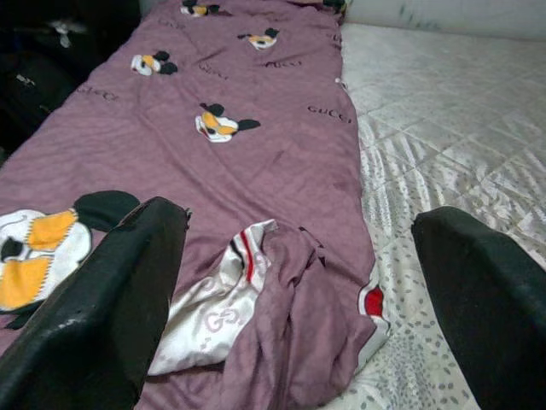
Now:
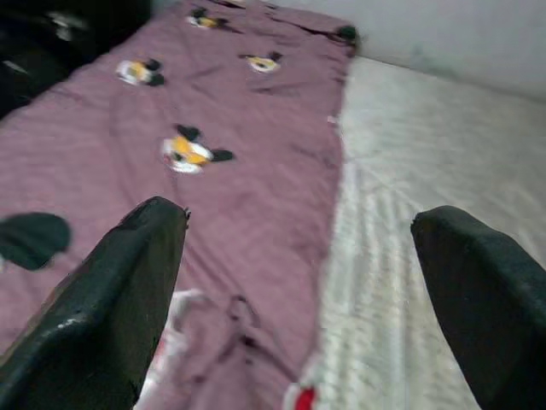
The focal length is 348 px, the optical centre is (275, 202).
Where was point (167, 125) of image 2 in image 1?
[191, 105]
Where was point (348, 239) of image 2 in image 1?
[377, 179]
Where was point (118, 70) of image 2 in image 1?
[132, 65]
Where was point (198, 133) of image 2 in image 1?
[221, 108]
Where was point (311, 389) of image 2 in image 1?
[379, 292]
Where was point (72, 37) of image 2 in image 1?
[74, 43]
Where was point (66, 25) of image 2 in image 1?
[66, 32]
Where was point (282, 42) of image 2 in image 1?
[275, 18]
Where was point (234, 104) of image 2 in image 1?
[246, 80]
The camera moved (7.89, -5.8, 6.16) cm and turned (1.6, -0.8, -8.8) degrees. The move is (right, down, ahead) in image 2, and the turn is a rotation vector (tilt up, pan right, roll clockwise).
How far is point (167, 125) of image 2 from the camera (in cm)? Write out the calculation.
Match in image 1: (191, 105)
Lens distortion: small
Corrected for the turn = (191, 105) rotated by (-1.6, 0.8, 8.8) degrees = (212, 104)
Disparity in x = 212 − 167 = 45 px
Pixels from centre = 212 − 275 = -63 px
Depth = (focal length × move right − pixels from centre × move ahead) ÷ disparity = (348 × 7.89 − (-63) × 6.16) ÷ 45 = (2745.72 − (-388.08)) ÷ 45 = 3133.8 ÷ 45 = 69.6 cm
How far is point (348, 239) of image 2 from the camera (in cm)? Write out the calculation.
Match in image 1: (377, 179)
Lens distortion: small
Corrected for the turn = (377, 179) rotated by (-1.6, 0.8, 8.8) degrees = (384, 205)
Disparity in x = 384 − 348 = 36 px
Pixels from centre = 384 − 275 = 109 px
Depth = (focal length × move right − pixels from centre × move ahead) ÷ disparity = (348 × 7.89 − 109 × 6.16) ÷ 36 = (2745.72 − 671.44) ÷ 36 = 2074.28 ÷ 36 = 57.6 cm
